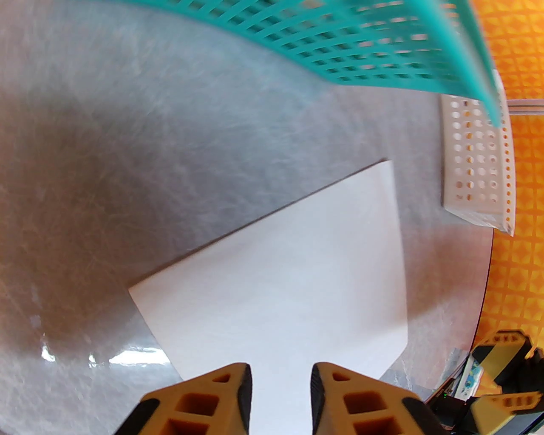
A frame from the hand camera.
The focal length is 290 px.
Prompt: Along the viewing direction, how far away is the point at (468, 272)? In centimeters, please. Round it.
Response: I'd estimate 41 centimeters.

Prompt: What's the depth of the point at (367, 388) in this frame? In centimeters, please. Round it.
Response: Approximately 7 centimeters.

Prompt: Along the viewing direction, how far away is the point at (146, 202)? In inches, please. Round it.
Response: Somewhere near 4 inches.

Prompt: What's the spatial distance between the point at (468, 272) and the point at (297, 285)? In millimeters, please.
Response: 422 millimeters or so.

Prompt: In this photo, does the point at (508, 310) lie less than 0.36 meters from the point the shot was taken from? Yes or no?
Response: No.

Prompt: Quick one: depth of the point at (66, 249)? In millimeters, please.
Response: Around 91 millimeters.

